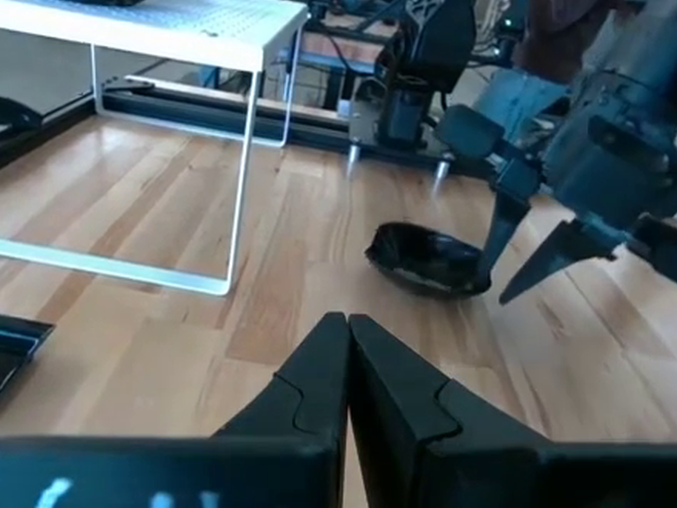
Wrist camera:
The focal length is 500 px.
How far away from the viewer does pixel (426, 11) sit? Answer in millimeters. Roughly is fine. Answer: 515 mm or so.
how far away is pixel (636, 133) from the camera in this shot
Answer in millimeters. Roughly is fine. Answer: Estimated at 255 mm.
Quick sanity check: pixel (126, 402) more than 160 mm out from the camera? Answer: Yes
